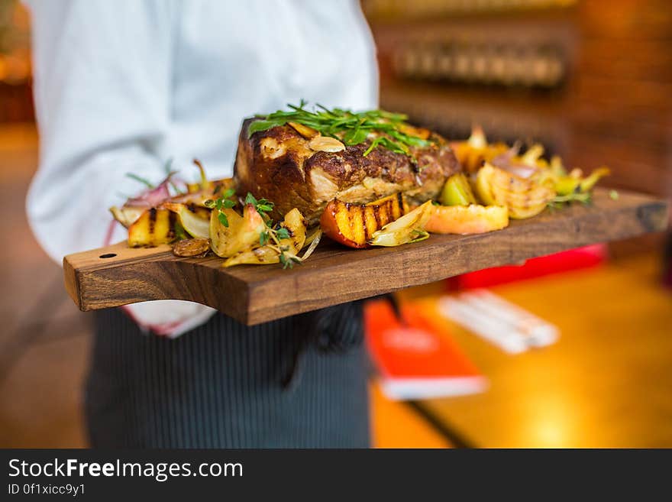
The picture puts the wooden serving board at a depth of 75.9 cm.
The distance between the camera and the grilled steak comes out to 80.9 cm.
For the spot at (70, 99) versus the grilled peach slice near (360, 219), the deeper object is the spot at (70, 99).
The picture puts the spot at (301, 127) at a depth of 83.7 cm.
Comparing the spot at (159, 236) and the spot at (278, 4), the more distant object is the spot at (278, 4).
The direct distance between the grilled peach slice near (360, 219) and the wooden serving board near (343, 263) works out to 4.9 cm.
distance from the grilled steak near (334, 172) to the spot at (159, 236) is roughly 15.0 cm
